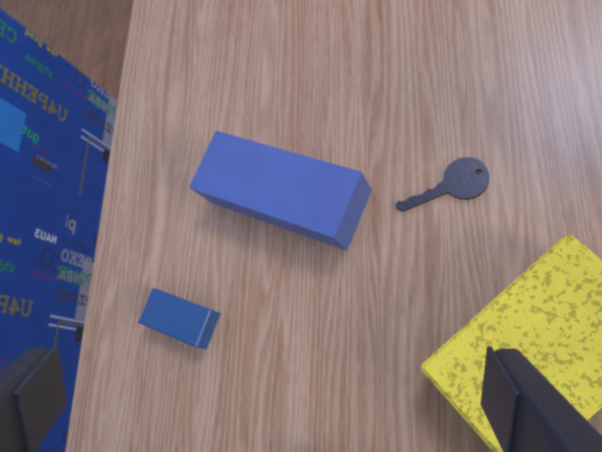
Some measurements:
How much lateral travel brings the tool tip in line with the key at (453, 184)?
9.8 cm to the right.

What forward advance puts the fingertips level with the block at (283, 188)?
About 21.1 cm.

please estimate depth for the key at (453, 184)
About 33.1 cm.

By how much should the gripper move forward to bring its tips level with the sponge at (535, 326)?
About 12.1 cm.

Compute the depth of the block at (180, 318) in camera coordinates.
About 35.1 cm.

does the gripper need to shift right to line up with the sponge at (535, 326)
Yes.

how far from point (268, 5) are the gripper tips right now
About 36.2 cm.

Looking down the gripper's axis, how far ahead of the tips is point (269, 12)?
About 34.0 cm.

